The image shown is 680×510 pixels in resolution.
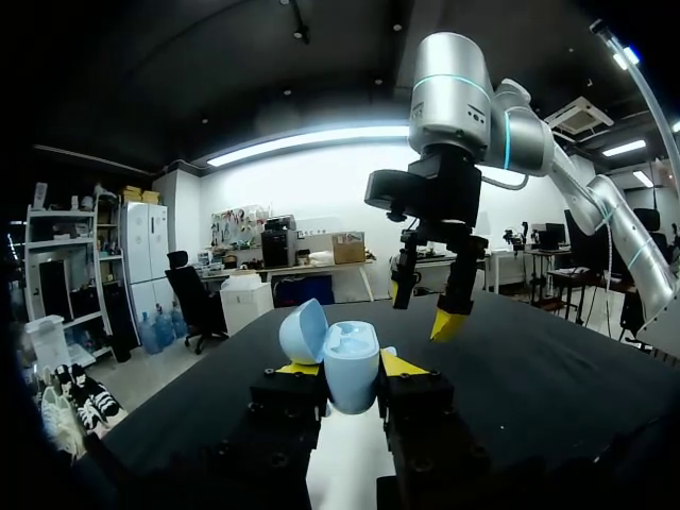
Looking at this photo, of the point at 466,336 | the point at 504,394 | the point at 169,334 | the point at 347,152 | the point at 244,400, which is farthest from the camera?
the point at 347,152

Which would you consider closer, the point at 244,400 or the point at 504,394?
the point at 504,394

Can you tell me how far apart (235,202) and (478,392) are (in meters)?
3.790

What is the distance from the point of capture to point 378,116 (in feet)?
8.696

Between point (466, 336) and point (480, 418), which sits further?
point (466, 336)

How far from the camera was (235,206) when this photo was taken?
3136 mm

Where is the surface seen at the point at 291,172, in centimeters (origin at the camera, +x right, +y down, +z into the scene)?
(-96.2, -142.9, 306.7)

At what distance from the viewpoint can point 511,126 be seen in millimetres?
181

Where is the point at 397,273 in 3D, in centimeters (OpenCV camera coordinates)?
(5.5, 0.8, 28.7)

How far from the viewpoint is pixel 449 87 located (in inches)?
6.39

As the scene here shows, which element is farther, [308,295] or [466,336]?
[308,295]

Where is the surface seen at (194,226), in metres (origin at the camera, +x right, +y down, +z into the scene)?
(-2.732, -0.694, 3.058)

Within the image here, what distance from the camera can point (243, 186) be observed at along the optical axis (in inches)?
122.75

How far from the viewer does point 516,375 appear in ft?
0.657

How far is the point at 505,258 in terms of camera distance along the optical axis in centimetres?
297.5

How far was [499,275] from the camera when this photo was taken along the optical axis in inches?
118.87

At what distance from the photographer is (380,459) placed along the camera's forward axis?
0.407 ft

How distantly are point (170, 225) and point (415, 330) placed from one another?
377.9 cm

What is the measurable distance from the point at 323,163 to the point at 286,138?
70.6cm

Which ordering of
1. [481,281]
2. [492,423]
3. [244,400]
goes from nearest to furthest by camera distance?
[492,423] → [244,400] → [481,281]

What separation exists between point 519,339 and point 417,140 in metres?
0.335

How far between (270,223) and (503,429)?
293.6 cm

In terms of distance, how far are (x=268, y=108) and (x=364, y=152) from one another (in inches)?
64.43
